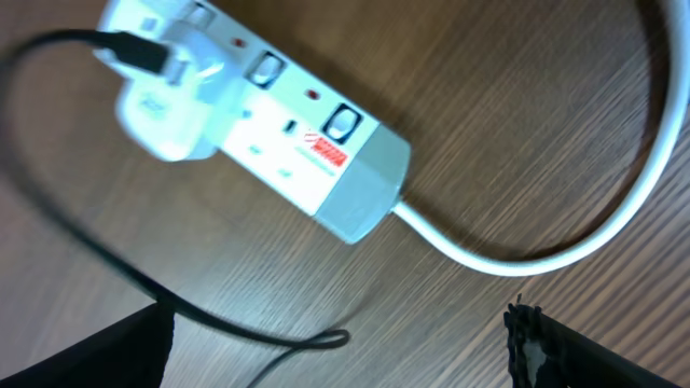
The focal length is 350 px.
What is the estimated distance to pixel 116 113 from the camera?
9.99 inches

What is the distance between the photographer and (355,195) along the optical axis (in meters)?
0.194

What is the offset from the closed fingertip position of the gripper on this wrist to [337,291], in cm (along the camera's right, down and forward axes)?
(-0.2, 3.0, 13.7)

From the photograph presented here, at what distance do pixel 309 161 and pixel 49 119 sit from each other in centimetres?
22.5

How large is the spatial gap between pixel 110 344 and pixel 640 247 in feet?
0.789

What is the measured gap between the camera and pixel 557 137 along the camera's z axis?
190 mm

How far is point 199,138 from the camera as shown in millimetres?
186

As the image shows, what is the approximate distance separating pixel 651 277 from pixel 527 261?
0.065m

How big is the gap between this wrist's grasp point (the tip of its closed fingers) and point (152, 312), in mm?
48

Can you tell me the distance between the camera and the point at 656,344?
0.194 metres

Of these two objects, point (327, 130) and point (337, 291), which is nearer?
point (327, 130)

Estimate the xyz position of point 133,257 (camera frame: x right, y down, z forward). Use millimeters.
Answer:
(-161, 49, 268)

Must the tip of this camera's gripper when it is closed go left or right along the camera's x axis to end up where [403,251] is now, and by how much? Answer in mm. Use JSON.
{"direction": "right", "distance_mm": 39}

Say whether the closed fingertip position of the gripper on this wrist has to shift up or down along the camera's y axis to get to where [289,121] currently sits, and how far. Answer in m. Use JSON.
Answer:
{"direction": "up", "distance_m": 0.075}

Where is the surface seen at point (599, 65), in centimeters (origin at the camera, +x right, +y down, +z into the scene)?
(13.5, -6.7, 18.1)

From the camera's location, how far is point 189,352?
268 mm

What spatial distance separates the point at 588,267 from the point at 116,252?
0.323m

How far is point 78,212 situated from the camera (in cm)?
27.5

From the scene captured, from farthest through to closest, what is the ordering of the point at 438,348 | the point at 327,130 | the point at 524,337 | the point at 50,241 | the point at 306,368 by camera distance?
the point at 50,241 → the point at 306,368 → the point at 438,348 → the point at 327,130 → the point at 524,337

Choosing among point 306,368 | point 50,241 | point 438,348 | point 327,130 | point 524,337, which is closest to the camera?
point 524,337

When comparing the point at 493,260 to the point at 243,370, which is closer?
the point at 493,260

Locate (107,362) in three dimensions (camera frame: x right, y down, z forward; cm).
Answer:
(-4.6, 3.4, 6.9)

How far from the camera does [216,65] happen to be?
0.171 m

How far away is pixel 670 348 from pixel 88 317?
0.403 meters

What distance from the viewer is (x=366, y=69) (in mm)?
209

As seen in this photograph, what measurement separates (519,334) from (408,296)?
13.3cm

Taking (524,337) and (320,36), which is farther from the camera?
(320,36)
